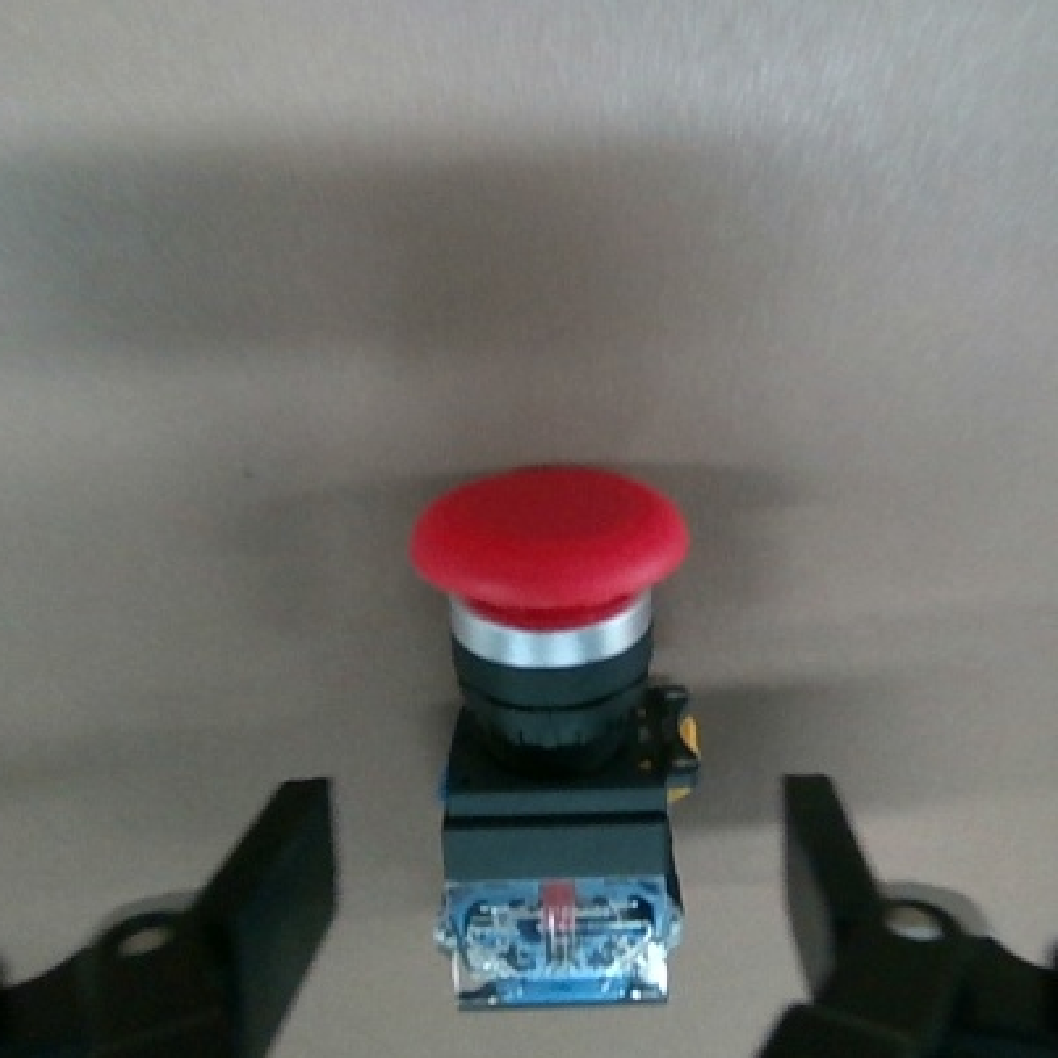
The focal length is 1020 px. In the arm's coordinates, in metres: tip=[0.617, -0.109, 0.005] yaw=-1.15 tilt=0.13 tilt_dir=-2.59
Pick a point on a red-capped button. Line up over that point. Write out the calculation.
Red-capped button: pixel (555, 718)
Where the gripper would land: (556, 815)
Offset right in the picture ≈ 0.001 m
Offset up in the picture ≈ 0.029 m
Picture right, in the arm's axes = (cos(yaw), sin(yaw)) = (cos(-1.15), sin(-1.15)) = (0.408, -0.913)
Picture up, in the arm's axes = (-sin(yaw), cos(yaw)) = (0.913, 0.408)
Move = offset right × picture right + offset up × picture up = 0.001 × (0.408, -0.913) + 0.029 × (0.913, 0.408) = (0.027, 0.011) m
Target = tip + move = (0.617, -0.109) + (0.027, 0.011) = (0.644, -0.098) m
Length of the move = √(0.027² + 0.011²) = 0.029 m
Lined up to begin with (within 0.02 m)? 0.029 ≥ 0.02, so no
